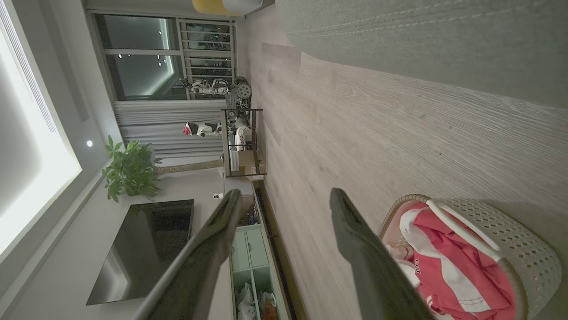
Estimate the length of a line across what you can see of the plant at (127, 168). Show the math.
True size ≈ 80.7 cm
Endpoints: (103, 169), (154, 167)
Size in pixels = √((154 − 103)² + (169 − 167)²) = 51 px
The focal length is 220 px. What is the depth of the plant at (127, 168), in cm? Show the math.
Distance from the camera = focal length × true size / size in pixels = 220 × 80.7 / 51 = 348.1 cm
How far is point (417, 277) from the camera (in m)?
0.42
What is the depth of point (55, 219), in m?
2.65
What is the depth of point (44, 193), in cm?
263.9
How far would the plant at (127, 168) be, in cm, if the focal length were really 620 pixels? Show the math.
Distance from the camera = focal length × true size / size in pixels = 620 × 80.7 / 51 = 981.1 cm
